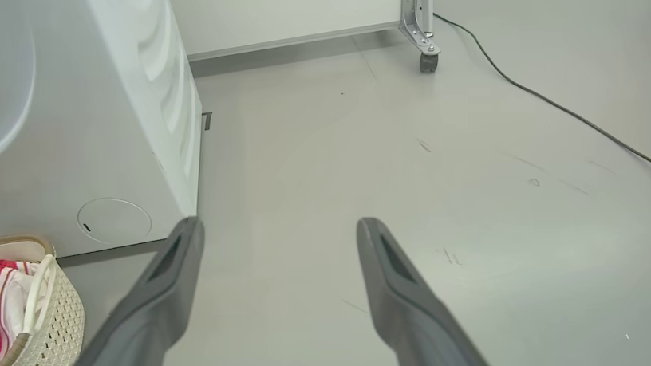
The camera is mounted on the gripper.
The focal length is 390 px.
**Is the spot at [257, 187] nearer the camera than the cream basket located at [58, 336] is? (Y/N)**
N

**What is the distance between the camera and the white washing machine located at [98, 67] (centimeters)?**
around 43.6 centimeters

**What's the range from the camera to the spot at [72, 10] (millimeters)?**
around 395 millimeters

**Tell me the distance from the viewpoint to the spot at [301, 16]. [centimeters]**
around 110.8 centimeters

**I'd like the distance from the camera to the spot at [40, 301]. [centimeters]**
around 41.1 centimeters

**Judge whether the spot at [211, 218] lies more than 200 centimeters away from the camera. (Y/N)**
N

